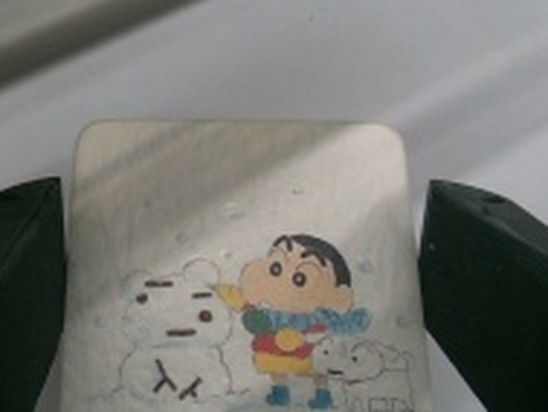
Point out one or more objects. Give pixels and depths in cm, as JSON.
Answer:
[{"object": "small square cartoon card", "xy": [245, 294], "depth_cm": 9.4}]

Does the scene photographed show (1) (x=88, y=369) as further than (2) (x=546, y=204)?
No

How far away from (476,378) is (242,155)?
1.88 inches

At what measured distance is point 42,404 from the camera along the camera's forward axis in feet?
0.331

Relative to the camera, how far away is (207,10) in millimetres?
153

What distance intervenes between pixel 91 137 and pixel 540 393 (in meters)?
0.074

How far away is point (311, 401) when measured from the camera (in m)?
0.089

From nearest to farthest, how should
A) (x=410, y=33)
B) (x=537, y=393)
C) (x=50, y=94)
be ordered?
1. (x=537, y=393)
2. (x=50, y=94)
3. (x=410, y=33)

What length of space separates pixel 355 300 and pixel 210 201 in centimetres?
2.7

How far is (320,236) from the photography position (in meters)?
0.099

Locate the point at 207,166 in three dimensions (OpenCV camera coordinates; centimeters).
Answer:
(-1.1, -0.6, 10.1)

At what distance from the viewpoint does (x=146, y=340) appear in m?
0.089

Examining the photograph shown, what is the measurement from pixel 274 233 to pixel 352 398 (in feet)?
0.088

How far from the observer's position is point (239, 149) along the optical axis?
0.336 ft

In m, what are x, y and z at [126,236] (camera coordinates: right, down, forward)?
(-0.023, 0.005, 0.095)

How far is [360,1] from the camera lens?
0.162m

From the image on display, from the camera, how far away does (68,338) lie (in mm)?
89

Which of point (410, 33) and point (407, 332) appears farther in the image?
point (410, 33)
